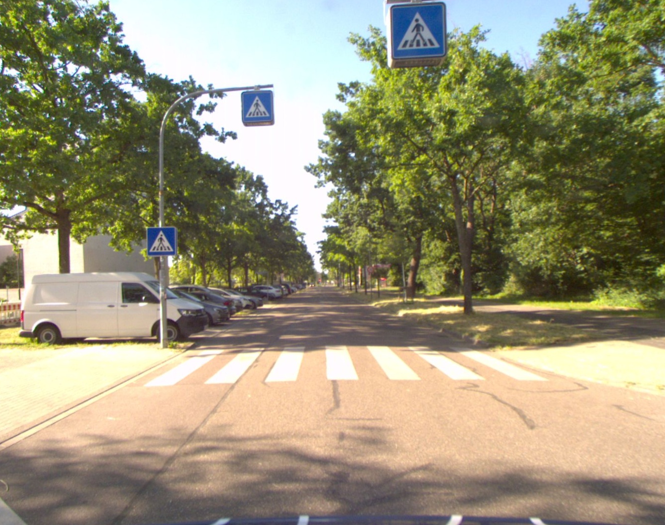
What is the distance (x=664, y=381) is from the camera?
7275 mm

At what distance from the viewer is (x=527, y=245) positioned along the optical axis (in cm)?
2542

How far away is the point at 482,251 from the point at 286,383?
32.8 metres

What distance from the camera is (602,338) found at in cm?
1205

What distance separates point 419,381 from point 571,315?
12976 mm

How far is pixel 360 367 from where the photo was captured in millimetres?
8867

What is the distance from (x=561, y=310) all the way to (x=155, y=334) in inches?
670

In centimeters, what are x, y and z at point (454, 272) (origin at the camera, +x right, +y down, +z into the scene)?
(1093, 96, 4176)

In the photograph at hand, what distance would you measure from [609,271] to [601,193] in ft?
70.5

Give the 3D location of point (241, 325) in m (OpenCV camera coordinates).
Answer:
(-4.02, 2.73, 19.29)

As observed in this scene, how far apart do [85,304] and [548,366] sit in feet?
38.3

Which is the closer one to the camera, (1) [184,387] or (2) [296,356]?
(1) [184,387]

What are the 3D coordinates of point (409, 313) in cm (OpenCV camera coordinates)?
(366, 252, 2209)

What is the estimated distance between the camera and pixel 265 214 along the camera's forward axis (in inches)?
2349

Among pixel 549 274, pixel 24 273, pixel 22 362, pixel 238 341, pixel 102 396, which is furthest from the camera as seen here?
pixel 24 273

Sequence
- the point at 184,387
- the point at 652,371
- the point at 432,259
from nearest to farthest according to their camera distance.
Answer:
the point at 184,387
the point at 652,371
the point at 432,259

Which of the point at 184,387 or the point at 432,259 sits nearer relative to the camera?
the point at 184,387

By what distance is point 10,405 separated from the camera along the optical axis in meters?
6.43

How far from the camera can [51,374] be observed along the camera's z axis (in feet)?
28.9

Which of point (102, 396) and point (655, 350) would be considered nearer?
point (102, 396)

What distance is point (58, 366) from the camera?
9532 millimetres

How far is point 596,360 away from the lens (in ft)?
30.8

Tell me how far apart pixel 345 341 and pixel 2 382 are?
323 inches
